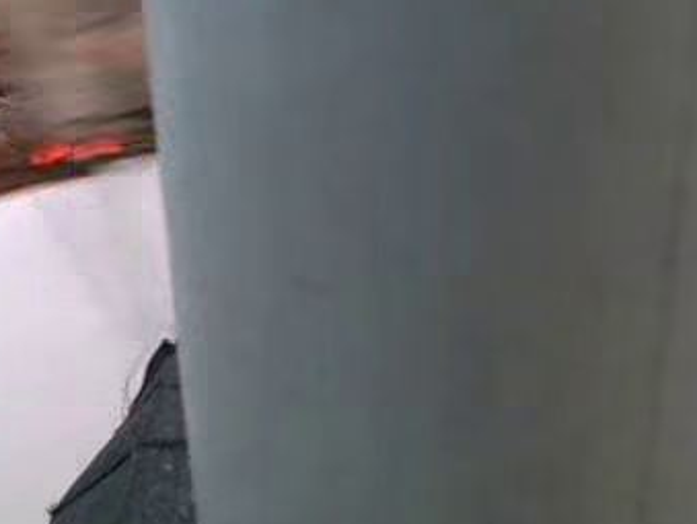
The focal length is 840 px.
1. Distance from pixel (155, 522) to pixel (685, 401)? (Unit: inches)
1.5 inches
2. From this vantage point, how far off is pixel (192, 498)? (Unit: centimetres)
6.5 centimetres
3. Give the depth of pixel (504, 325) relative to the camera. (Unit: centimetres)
5.0 centimetres
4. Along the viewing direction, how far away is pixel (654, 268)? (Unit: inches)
1.9 inches
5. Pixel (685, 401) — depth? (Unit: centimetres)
5.4 centimetres
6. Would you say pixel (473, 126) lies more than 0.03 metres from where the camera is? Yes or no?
Yes
